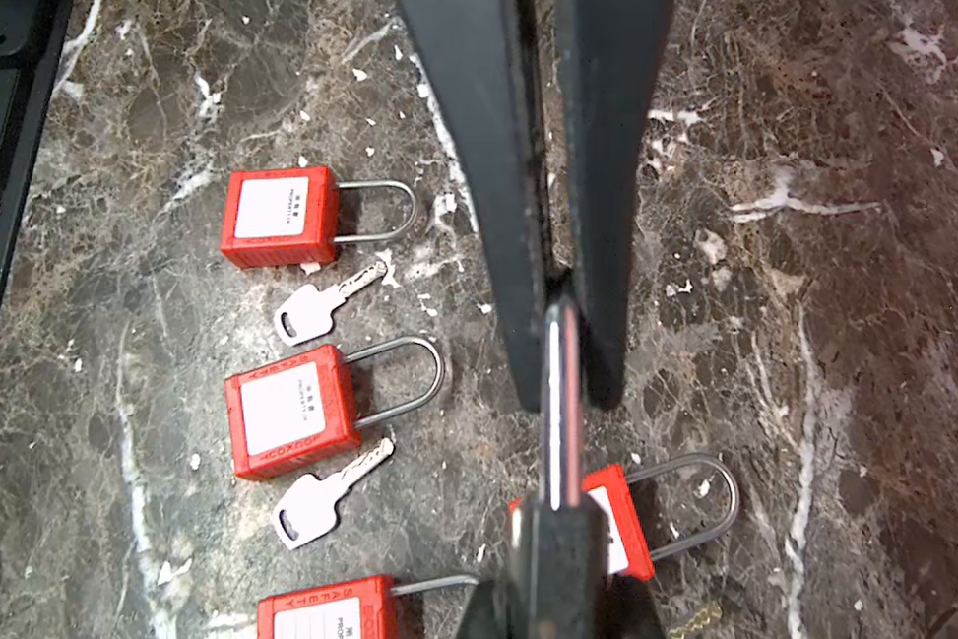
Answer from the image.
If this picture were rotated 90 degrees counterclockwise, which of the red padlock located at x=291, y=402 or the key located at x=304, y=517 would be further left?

the red padlock

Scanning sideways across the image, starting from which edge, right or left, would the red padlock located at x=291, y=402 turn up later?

right

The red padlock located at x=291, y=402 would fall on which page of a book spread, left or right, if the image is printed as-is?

left

